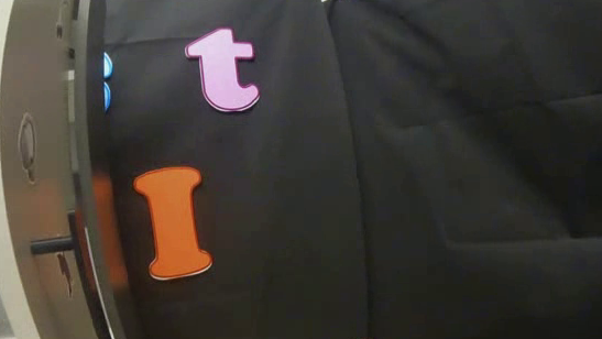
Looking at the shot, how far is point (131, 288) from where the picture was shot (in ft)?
2.69

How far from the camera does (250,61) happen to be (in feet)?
3.44

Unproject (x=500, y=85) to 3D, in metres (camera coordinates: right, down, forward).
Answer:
(0.519, -0.261, 0.795)

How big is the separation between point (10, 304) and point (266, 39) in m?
1.11

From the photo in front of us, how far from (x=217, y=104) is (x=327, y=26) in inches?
21.52

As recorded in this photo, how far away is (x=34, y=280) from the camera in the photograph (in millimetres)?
156

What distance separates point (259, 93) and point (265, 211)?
0.40 meters

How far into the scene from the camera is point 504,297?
2.538ft

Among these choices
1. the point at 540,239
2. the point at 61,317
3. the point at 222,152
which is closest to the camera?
the point at 61,317

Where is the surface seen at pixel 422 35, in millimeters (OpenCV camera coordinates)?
(370, -460, 955)

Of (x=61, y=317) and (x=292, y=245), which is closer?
(x=61, y=317)

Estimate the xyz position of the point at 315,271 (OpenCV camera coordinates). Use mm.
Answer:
(50, 354, 1052)

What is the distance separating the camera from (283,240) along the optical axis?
3.347 ft

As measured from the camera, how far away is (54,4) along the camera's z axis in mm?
262

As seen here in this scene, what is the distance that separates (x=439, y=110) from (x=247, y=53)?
23.55 inches

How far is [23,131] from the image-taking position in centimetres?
18.0

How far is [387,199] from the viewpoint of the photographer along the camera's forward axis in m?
1.07

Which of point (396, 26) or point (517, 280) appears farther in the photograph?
point (396, 26)

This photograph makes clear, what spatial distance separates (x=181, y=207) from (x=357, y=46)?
0.83 m

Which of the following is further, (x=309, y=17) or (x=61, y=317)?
(x=309, y=17)

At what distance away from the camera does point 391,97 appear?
3.470 feet

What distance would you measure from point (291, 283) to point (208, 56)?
2.661 feet

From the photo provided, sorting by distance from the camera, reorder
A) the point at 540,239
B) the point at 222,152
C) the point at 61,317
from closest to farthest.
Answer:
1. the point at 61,317
2. the point at 540,239
3. the point at 222,152
